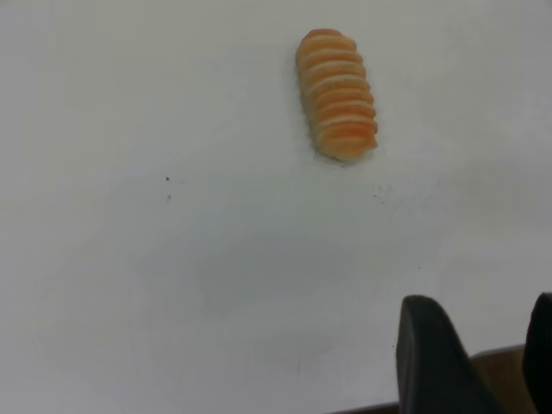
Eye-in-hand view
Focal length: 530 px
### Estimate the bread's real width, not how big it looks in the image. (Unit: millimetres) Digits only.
62

